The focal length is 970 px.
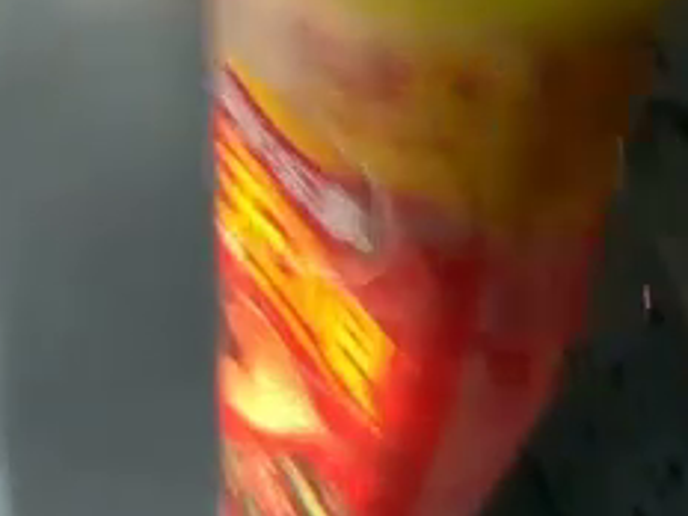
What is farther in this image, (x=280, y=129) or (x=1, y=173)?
(x=1, y=173)

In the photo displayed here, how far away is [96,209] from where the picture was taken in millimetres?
363

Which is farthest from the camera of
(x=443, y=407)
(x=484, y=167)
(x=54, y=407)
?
(x=54, y=407)

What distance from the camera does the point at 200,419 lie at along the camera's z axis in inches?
12.22

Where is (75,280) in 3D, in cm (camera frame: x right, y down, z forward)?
(-9.6, 0.8, 34.1)

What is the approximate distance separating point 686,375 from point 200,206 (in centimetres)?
19.8

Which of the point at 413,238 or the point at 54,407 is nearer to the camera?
the point at 413,238

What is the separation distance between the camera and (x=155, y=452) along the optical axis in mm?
301

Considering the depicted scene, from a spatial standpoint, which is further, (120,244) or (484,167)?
(120,244)

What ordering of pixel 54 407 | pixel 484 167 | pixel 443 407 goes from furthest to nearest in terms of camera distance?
1. pixel 54 407
2. pixel 443 407
3. pixel 484 167

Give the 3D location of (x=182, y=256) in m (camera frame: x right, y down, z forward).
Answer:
(-0.059, 0.000, 0.351)

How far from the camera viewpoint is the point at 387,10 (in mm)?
114

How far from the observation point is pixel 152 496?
29.2cm

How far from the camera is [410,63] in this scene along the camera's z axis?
0.120m

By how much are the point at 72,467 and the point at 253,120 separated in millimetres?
186

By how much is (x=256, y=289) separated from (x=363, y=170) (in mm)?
48

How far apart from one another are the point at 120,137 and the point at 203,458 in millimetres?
149

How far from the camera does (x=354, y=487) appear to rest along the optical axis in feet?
0.668

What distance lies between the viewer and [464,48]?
0.117 m

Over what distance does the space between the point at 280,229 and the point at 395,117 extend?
3.8 centimetres

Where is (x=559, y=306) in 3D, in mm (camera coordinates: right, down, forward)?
(34, 7, 164)

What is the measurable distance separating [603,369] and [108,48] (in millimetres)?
270

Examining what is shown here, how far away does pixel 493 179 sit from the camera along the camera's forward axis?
134mm
